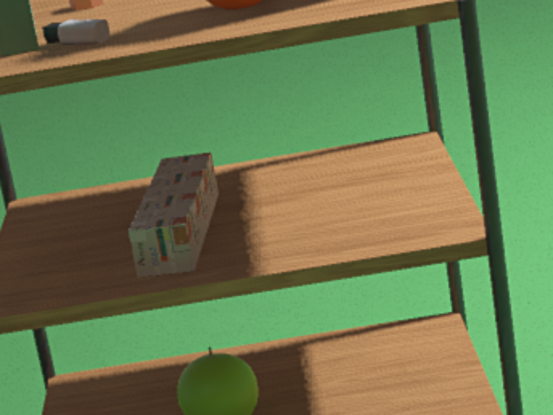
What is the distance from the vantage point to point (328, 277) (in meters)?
1.187

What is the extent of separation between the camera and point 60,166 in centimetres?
292.6

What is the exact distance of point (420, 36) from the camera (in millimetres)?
1429

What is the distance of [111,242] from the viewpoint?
1308 millimetres

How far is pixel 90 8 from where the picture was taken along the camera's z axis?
1.314 m
